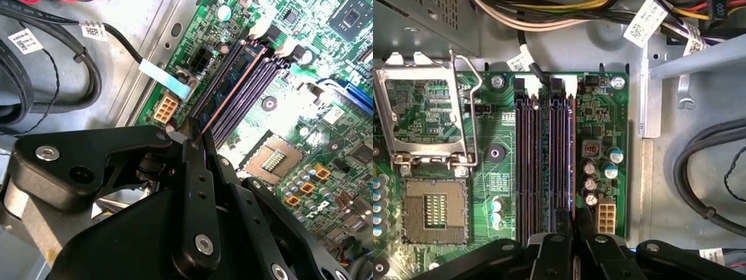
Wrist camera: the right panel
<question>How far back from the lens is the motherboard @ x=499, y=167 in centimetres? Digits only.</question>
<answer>18.5</answer>
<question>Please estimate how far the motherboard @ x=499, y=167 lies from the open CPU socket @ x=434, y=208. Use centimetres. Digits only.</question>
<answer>4.9</answer>
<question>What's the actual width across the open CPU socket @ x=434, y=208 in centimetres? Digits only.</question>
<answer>4.0</answer>
